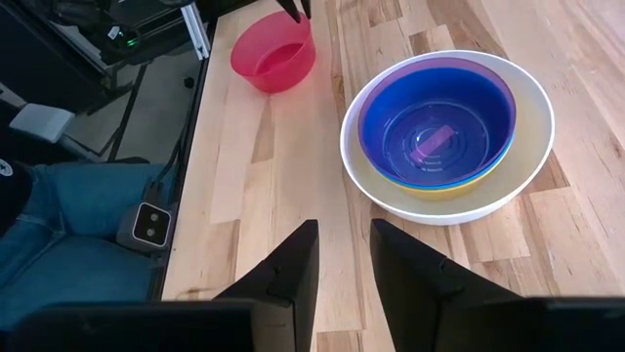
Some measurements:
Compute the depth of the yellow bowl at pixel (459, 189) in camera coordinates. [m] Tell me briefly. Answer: 0.220 meters.
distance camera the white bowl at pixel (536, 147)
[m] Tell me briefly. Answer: 0.216 meters from the camera.
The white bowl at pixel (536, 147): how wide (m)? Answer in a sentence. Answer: It measures about 0.155 meters.
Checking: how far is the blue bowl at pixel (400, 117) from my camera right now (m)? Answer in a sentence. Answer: I'd estimate 0.295 meters.
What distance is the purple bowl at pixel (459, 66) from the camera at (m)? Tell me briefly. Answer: Looks like 0.268 meters.
